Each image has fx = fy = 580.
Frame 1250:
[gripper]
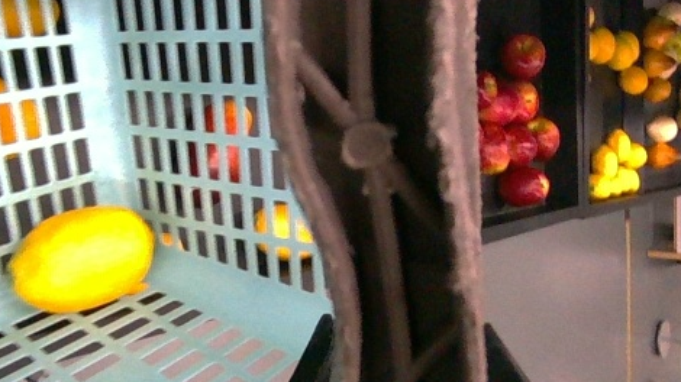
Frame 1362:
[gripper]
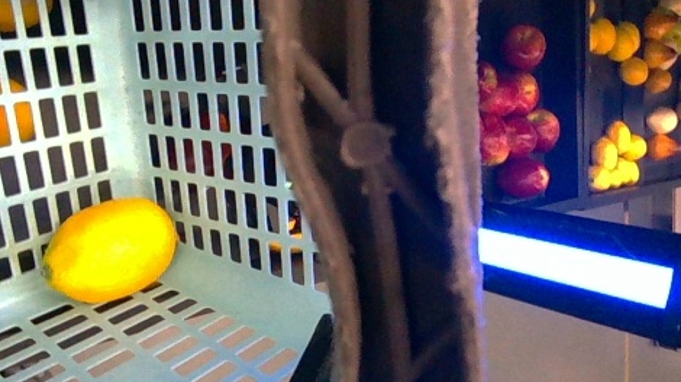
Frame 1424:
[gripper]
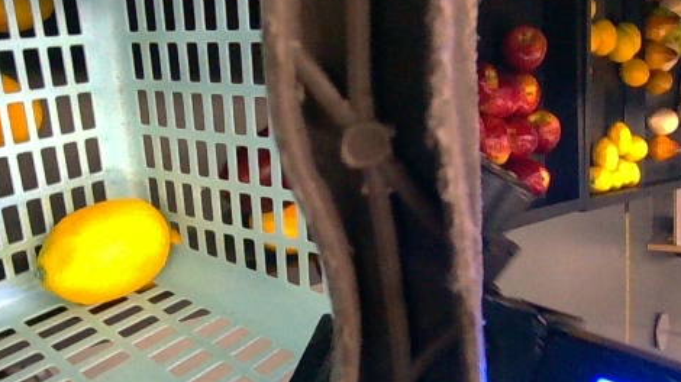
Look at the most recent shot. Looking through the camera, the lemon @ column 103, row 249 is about 32.1 cm away.
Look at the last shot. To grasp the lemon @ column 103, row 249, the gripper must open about 7.5 cm.
